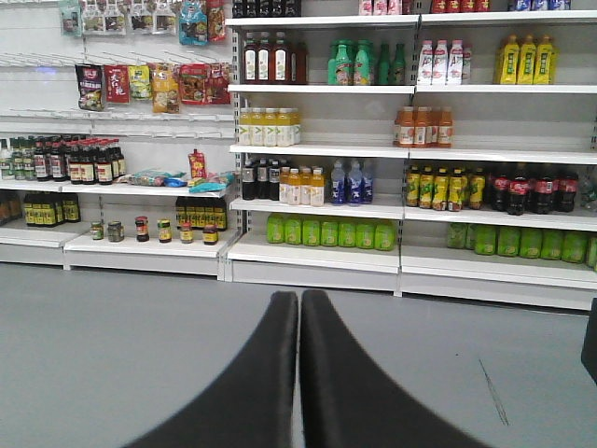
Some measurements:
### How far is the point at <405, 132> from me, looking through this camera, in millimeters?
2194 mm.

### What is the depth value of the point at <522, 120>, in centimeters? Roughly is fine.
226 cm.

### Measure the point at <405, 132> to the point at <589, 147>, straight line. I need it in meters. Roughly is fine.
0.90 m.

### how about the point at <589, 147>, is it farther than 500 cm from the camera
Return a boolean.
False

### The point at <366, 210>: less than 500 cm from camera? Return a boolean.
True

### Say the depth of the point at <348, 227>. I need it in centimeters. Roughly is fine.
237 cm.

